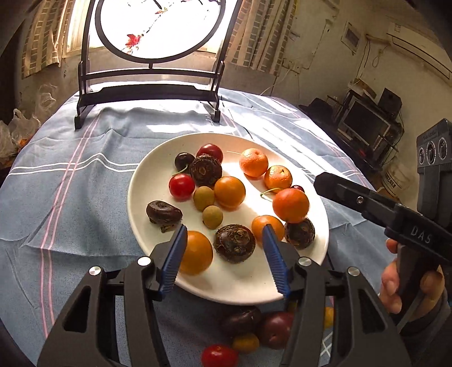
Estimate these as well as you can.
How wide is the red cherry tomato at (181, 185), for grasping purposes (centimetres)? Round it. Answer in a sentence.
Edge to edge, the red cherry tomato at (181, 185) spans 3 centimetres.
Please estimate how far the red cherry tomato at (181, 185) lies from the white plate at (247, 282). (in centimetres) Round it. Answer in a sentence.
The distance from the red cherry tomato at (181, 185) to the white plate at (247, 282) is 13 centimetres.
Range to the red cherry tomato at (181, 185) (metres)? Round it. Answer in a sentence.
The red cherry tomato at (181, 185) sits 0.19 metres from the camera.
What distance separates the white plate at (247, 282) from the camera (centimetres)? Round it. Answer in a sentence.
The range from the camera to the white plate at (247, 282) is 16 centimetres.
